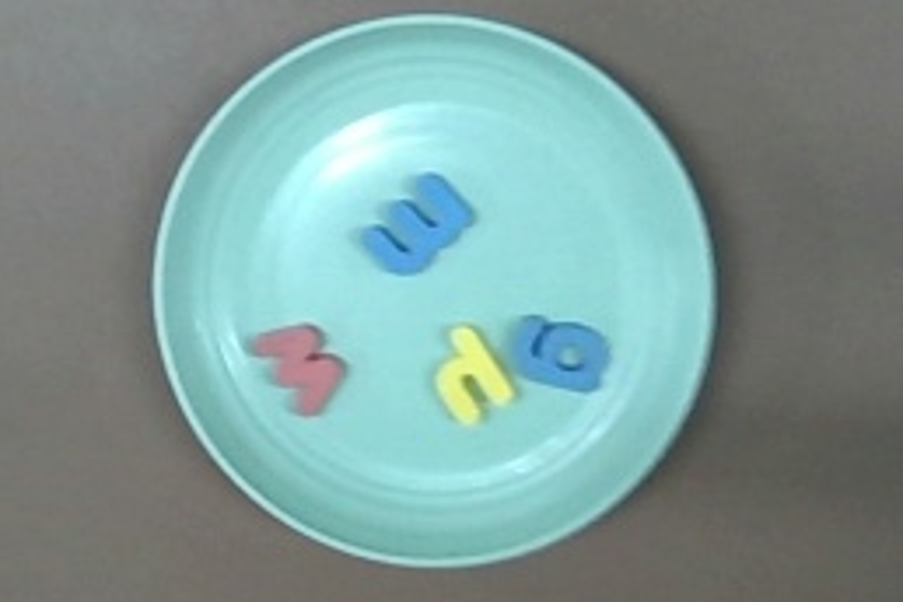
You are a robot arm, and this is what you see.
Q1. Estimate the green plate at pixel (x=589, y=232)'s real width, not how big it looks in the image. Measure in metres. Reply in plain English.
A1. The real-world width of the green plate at pixel (x=589, y=232) is close to 0.200 meters.

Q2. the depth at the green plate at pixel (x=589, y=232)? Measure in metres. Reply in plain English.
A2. From the viewpoint of this photo, the green plate at pixel (x=589, y=232) is 0.496 meters away.

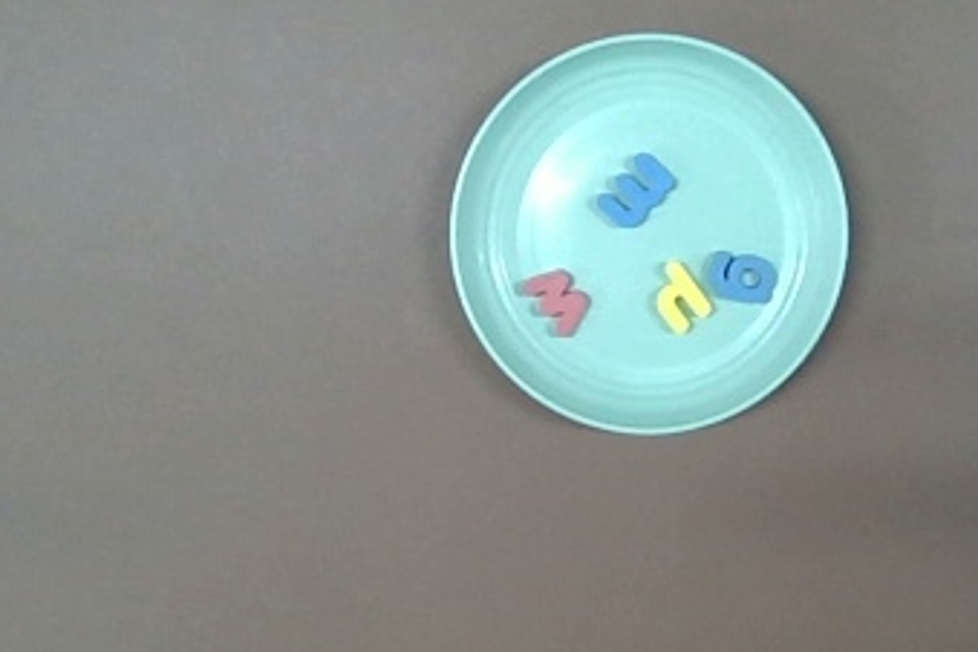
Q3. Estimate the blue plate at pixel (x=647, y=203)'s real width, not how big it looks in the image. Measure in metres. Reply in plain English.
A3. The real-world width of the blue plate at pixel (x=647, y=203) is close to 0.199 meters.

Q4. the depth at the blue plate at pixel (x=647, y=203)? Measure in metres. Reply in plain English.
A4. From the viewpoint of this photo, the blue plate at pixel (x=647, y=203) is 0.574 meters away.

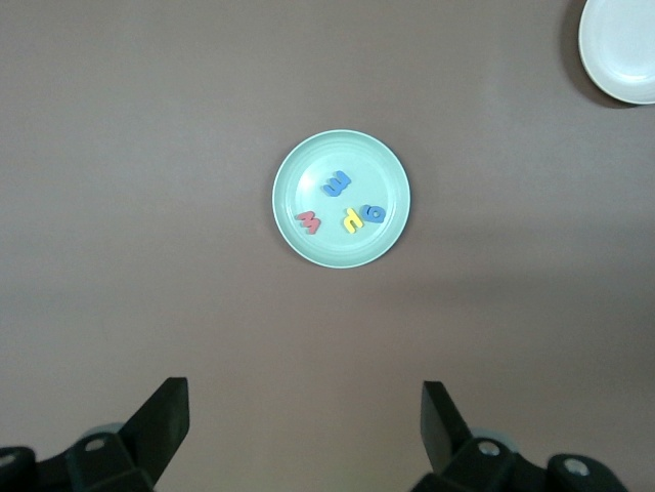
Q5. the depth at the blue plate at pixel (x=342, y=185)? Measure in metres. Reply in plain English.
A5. From the viewpoint of this photo, the blue plate at pixel (x=342, y=185) is 0.590 meters away.

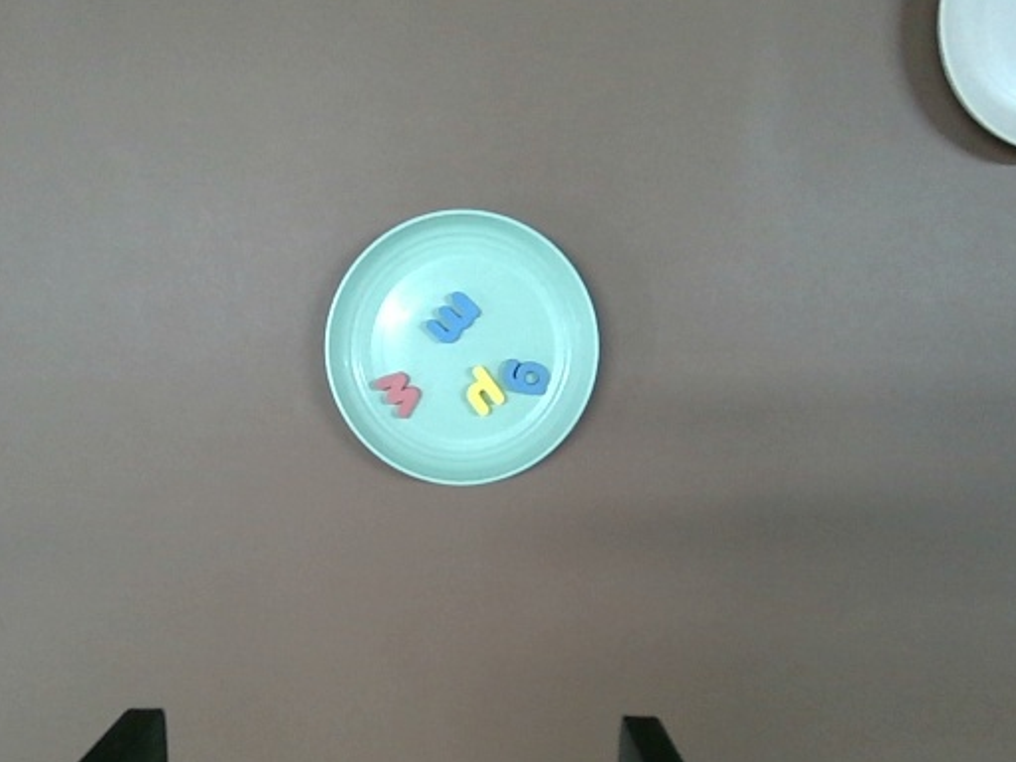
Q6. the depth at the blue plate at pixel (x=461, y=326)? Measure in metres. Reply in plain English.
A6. From the viewpoint of this photo, the blue plate at pixel (x=461, y=326) is 0.574 meters away.

